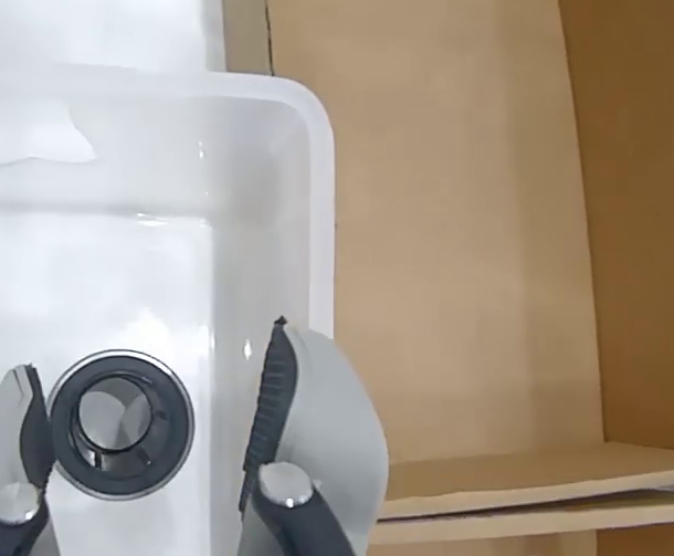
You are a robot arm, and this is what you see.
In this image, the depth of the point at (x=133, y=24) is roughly 0.266 meters.
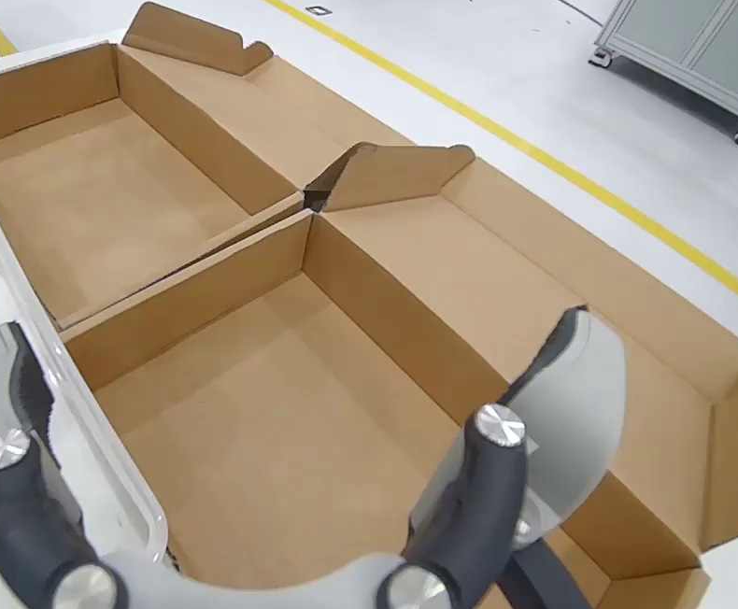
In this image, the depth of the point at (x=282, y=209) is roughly 0.346 meters.
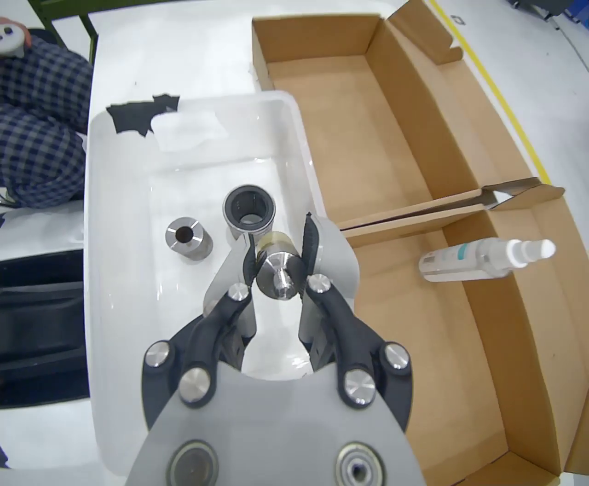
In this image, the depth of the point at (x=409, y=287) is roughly 0.283 meters.
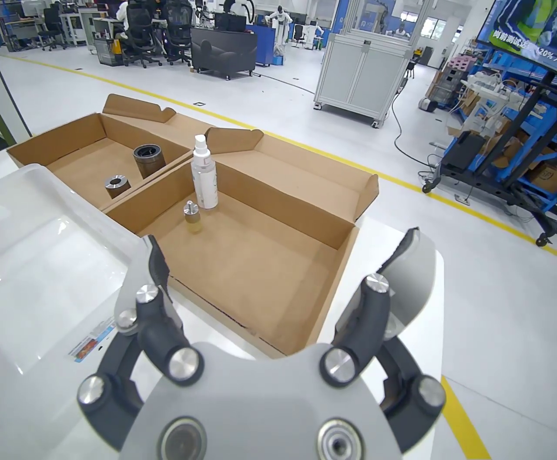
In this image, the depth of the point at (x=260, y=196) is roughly 0.402 meters.
